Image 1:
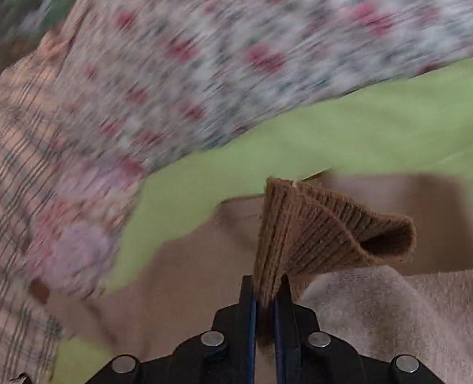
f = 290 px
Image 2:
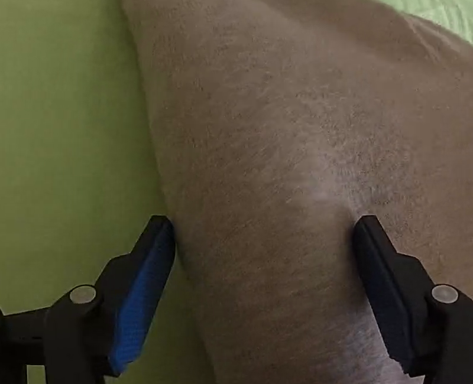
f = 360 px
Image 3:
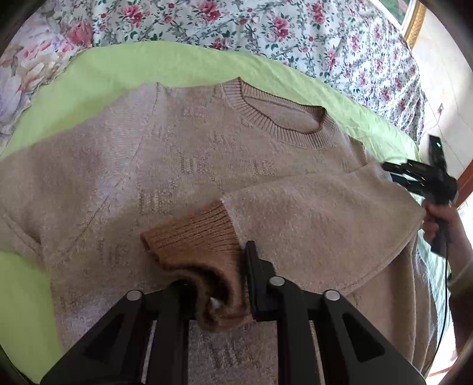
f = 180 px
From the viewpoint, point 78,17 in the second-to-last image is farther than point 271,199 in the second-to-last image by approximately 7.4 centimetres.
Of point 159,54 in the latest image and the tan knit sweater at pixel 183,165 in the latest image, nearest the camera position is the tan knit sweater at pixel 183,165 in the latest image.
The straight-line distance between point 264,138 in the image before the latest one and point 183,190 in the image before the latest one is 3.2 centimetres.
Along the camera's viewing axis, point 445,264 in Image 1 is 16.5 centimetres out.
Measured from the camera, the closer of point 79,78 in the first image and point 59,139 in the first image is point 79,78 in the first image.
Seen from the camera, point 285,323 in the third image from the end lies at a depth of 8.3 centimetres.
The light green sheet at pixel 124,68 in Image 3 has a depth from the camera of 18.3 centimetres.
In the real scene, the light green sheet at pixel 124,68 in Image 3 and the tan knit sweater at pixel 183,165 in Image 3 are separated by 20.7 centimetres, point to point.
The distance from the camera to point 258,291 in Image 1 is 9.9 centimetres.
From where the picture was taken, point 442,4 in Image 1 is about 20.5 centimetres away.
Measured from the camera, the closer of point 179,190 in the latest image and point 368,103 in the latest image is point 179,190 in the latest image.
